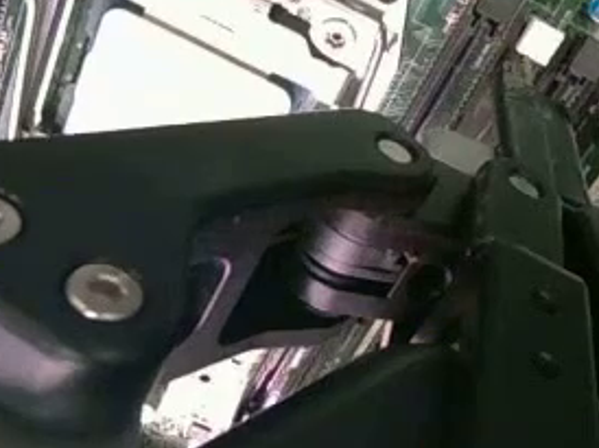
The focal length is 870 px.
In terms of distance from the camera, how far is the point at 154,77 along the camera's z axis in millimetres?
192

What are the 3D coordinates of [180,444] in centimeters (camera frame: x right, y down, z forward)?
(-3.4, 6.4, 26.8)

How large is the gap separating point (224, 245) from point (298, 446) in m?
0.031

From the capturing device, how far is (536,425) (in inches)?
2.99

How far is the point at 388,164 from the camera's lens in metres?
0.117

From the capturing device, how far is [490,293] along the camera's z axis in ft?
0.304

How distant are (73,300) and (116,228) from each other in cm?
1.1

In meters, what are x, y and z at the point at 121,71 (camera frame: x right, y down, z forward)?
(-0.037, -0.033, 0.193)

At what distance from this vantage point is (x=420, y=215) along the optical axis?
12.0 centimetres

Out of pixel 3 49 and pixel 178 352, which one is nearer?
pixel 178 352

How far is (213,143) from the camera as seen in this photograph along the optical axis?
0.337ft

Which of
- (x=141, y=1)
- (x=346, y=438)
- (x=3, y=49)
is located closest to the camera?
(x=346, y=438)

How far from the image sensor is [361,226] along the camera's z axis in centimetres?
11.4

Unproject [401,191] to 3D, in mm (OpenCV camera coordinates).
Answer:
(14, -4, 116)

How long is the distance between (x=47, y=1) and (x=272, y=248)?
10.3 centimetres

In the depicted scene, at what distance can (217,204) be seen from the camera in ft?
0.308

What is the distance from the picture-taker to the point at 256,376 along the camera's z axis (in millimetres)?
245

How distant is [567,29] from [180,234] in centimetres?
11.0

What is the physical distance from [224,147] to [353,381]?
0.109 feet

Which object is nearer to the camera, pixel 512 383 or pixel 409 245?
pixel 512 383

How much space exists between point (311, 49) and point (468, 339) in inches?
4.18

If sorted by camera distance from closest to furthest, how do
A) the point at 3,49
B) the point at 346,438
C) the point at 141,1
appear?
the point at 346,438 < the point at 141,1 < the point at 3,49

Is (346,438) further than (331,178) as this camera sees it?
No
